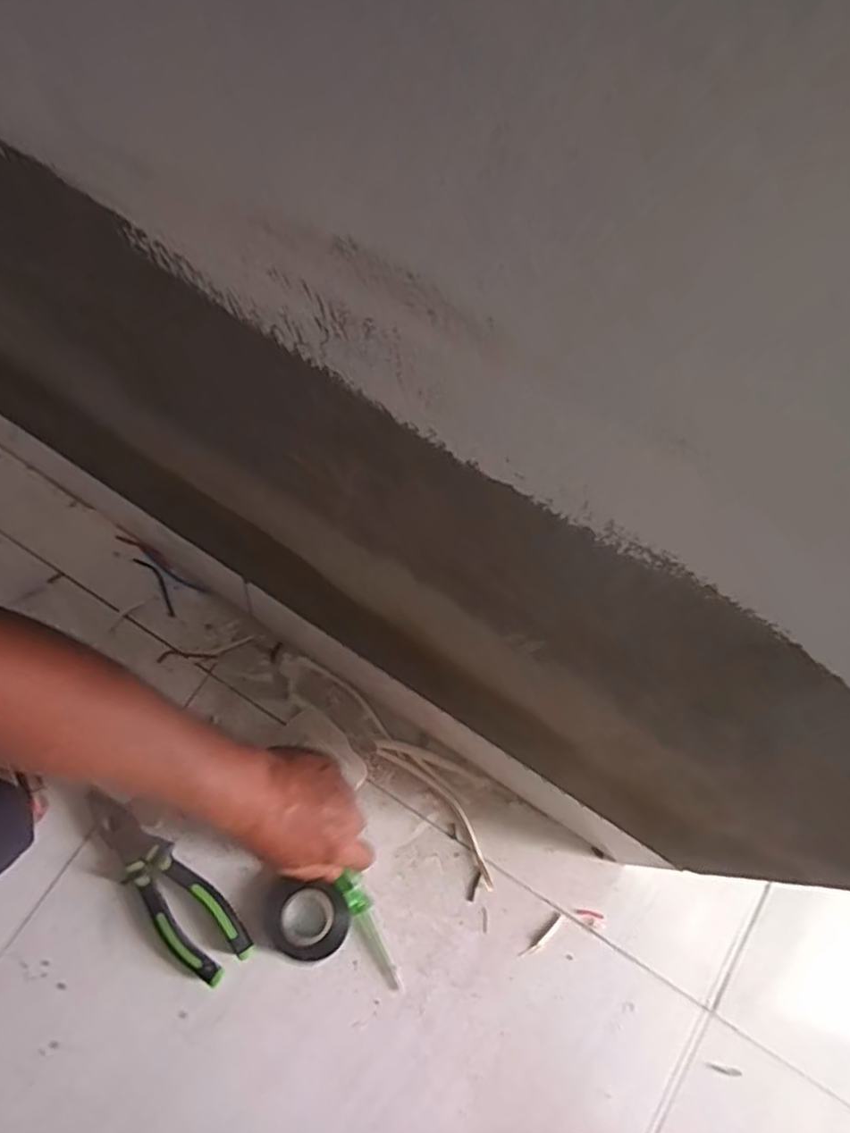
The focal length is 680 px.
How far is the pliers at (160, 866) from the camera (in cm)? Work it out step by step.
Edges: (97, 792), (241, 959)
True size across the view ≈ 17.4 cm
Size in the image = √((241 − 97)² + (959 − 792)²) = 221 px
Distance = focal length × true size ÷ size in the image = 680 × 17.4 ÷ 221 = 53.5 cm
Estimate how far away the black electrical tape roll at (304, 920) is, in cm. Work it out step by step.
Edges: (309, 881), (309, 963)
True size across the view ≈ 6.6 cm
Size in the image = 963 − 881 = 82 px
Distance = focal length × true size ÷ size in the image = 680 × 6.6 ÷ 82 = 54.7 cm
